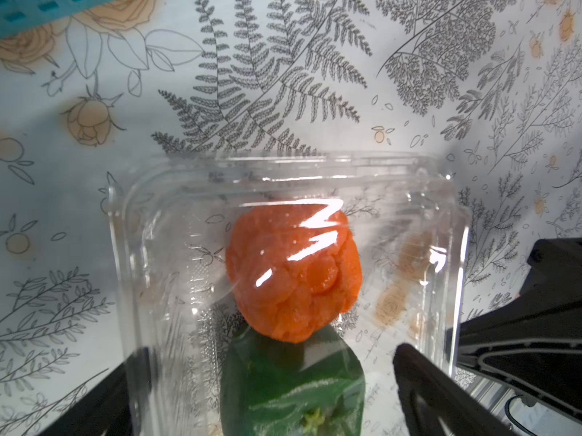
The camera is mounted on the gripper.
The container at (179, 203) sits 3in from the gripper's fingertips.
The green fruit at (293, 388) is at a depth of 4in.
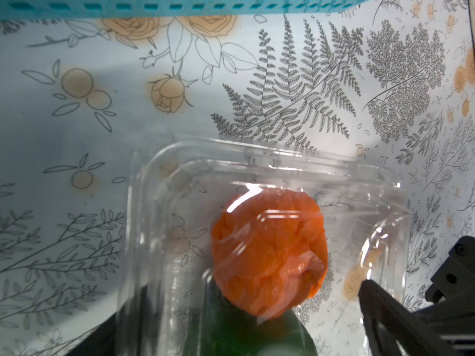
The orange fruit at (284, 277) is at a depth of 4in.
